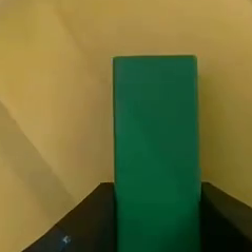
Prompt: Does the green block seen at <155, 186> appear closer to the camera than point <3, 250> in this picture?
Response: yes

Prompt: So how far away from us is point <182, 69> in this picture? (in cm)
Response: approx. 9.5 cm

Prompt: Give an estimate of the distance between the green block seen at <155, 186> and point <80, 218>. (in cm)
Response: approx. 2.5 cm

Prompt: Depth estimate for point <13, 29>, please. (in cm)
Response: approx. 13.0 cm

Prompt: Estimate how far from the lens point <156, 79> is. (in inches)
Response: approx. 3.8 in

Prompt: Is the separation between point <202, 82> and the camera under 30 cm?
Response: yes

